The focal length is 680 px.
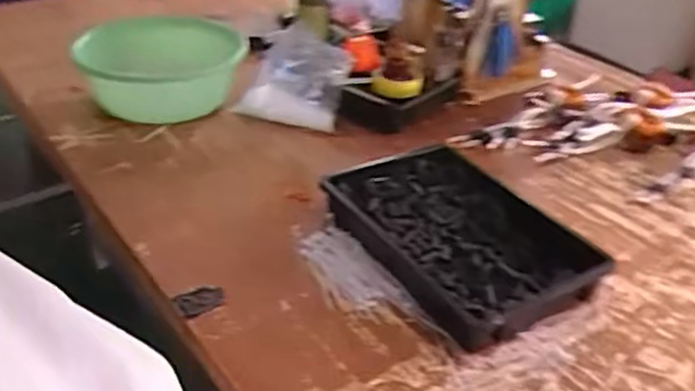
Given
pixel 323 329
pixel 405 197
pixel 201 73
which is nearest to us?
pixel 323 329

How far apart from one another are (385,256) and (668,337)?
1.247 feet

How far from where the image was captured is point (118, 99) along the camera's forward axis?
123.3 cm

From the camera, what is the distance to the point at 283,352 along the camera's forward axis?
2.649 ft

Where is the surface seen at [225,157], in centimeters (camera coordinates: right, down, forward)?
(-20.8, -6.5, 115.8)

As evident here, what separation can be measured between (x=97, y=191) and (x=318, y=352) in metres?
0.516

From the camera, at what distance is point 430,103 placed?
1345 millimetres

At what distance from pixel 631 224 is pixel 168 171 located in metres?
0.767

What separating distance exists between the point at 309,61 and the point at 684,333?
873mm

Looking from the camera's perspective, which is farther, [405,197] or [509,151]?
[509,151]

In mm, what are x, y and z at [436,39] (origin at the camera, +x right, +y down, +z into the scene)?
(197, -347, 1501)

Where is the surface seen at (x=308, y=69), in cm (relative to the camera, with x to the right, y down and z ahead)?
(-7.9, -25.8, 138.1)

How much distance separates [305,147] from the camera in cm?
127.0

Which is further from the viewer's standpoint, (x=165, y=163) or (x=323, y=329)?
(x=165, y=163)

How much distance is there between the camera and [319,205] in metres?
1.098

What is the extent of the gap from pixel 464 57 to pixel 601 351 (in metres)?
0.765

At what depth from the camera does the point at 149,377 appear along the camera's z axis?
0.922 ft

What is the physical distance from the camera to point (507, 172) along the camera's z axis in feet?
4.030

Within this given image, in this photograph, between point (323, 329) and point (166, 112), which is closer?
point (323, 329)

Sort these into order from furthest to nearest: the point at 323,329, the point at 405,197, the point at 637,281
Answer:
the point at 405,197 → the point at 637,281 → the point at 323,329

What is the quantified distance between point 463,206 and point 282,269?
29.4cm

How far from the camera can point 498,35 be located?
1.508 metres

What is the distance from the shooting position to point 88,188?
43.95 inches
